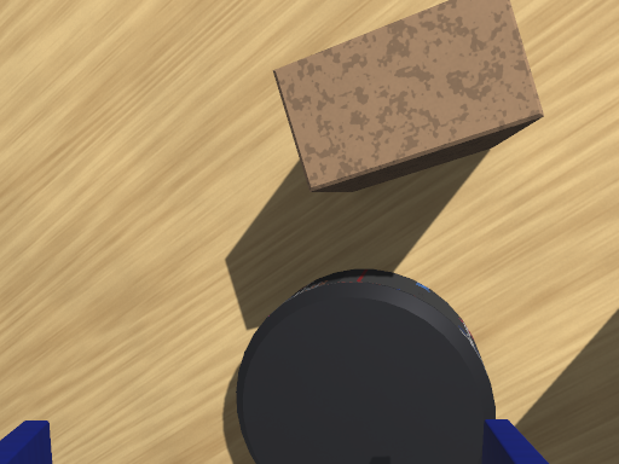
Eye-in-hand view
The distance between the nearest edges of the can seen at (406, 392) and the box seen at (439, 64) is 2.9 cm.
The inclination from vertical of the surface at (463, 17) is 90°.
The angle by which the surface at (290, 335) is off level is 0°.
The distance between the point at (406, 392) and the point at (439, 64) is 9.6 cm.
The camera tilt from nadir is 14°.
